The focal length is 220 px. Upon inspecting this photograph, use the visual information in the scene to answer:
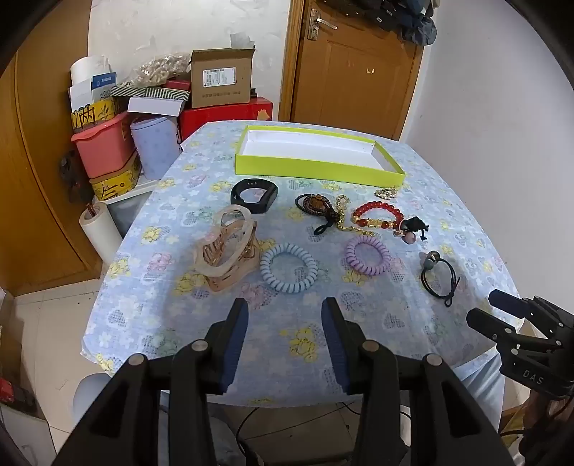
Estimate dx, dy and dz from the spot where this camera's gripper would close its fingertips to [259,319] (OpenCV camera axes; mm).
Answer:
(-20, 25, 41)

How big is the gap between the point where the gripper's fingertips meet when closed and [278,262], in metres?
0.09

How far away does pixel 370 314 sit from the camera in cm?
18.2

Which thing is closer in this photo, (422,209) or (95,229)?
(422,209)

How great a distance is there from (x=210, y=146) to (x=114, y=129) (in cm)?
53.3

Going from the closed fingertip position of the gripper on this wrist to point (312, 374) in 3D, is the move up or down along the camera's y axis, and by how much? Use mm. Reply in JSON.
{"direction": "down", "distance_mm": 60}

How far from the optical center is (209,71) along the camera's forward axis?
612 mm

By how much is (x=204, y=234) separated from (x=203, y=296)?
0.08m

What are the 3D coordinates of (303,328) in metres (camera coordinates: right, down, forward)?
(0.016, 0.066, 0.170)

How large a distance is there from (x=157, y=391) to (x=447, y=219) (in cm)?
42.5

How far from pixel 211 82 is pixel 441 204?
86.6 centimetres

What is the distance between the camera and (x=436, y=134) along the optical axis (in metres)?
1.04

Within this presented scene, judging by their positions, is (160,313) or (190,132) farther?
(190,132)

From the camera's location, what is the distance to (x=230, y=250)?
0.716ft

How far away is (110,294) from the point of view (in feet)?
0.54

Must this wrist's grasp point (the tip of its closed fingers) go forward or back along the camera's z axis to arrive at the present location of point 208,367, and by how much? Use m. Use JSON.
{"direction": "back", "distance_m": 0.062}

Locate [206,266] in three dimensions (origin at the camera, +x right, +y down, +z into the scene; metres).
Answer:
(-0.059, 0.016, 0.160)

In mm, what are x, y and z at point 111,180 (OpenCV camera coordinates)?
(-657, -250, 621)

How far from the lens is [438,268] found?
0.23 metres

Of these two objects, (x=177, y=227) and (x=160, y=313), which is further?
(x=177, y=227)

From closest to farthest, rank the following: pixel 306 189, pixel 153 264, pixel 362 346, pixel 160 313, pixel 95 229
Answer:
pixel 362 346
pixel 160 313
pixel 153 264
pixel 306 189
pixel 95 229

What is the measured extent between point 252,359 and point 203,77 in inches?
36.29

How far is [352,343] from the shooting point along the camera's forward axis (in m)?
0.08

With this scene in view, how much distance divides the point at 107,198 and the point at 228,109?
0.61 metres

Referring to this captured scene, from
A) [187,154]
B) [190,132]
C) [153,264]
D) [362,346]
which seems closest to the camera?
[362,346]

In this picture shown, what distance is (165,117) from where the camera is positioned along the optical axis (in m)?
0.61

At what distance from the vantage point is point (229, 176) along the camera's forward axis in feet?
1.02
